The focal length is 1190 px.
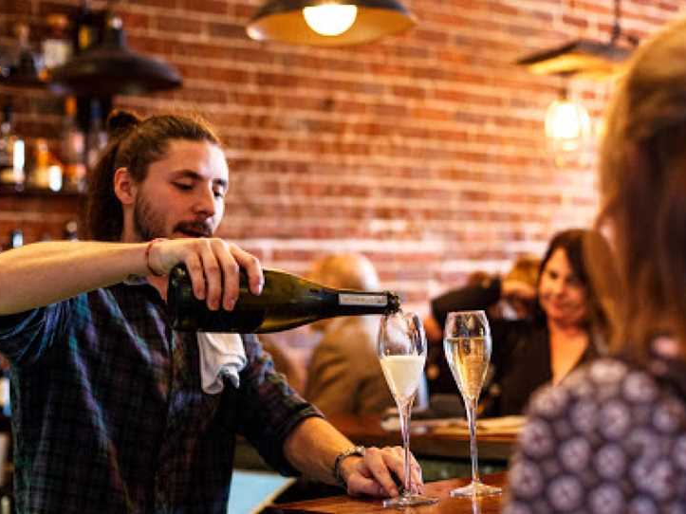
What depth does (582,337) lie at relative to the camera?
3647 mm

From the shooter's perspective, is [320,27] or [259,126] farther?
[259,126]

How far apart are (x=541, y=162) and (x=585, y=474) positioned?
16.7 feet

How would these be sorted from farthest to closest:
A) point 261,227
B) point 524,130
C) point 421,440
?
point 524,130
point 261,227
point 421,440

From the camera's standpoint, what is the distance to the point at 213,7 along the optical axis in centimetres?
472

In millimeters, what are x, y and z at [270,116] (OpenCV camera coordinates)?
(-296, -578, 4870)

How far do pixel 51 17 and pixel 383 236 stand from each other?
1730 millimetres

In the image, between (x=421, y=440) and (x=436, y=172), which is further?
(x=436, y=172)

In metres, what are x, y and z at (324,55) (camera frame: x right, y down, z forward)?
(-0.08, -0.85, 5.03)

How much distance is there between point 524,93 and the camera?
225 inches

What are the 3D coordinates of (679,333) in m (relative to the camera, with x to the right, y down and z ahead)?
(0.24, 0.05, 0.83)

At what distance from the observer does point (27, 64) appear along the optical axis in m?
4.17

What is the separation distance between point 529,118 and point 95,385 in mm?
4204

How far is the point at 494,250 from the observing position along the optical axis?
5628 millimetres

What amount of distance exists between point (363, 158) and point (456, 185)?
1.82 feet

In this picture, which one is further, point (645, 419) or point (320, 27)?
point (320, 27)

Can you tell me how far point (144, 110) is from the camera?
4519 millimetres

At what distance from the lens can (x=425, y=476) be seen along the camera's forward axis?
2831 millimetres

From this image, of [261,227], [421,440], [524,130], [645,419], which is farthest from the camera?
[524,130]

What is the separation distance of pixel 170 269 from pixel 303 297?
0.27 metres

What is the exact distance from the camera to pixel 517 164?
5.73 meters

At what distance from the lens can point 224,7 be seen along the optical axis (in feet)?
15.6

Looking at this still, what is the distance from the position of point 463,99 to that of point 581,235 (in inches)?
78.4
